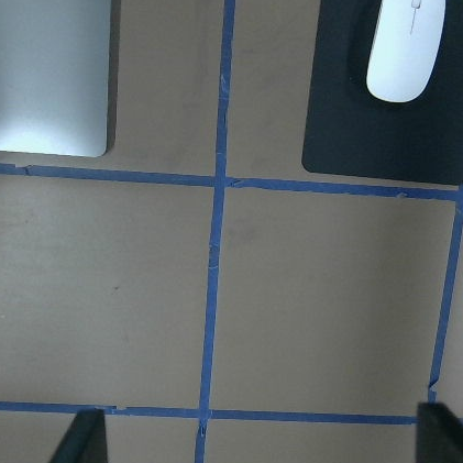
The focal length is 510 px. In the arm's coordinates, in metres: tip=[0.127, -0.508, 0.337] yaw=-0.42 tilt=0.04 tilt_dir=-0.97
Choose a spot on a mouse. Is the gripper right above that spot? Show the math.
Mouse: at (411, 10)
Where the gripper would land: (221, 253)
Gap right in the picture ≈ 0.167 m
Gap up in the picture ≈ 0.217 m
Picture right, in the arm's axes = (cos(yaw), sin(yaw)) = (cos(-0.42), sin(-0.42)) = (0.913, -0.408)
Picture up, in the arm's axes = (-sin(yaw), cos(yaw)) = (0.408, 0.913)
Move = gap right × picture right + gap up × picture up = 0.167 × (0.913, -0.408) + 0.217 × (0.408, 0.913) = (0.241, 0.130) m
New position = tip + move = (0.127, -0.508) + (0.241, 0.130) = (0.368, -0.378) m
Length of the move = √(0.241² + 0.130²) = 0.274 m
Lined up (within 0.02 m)? 0.274 ≥ 0.02, so no
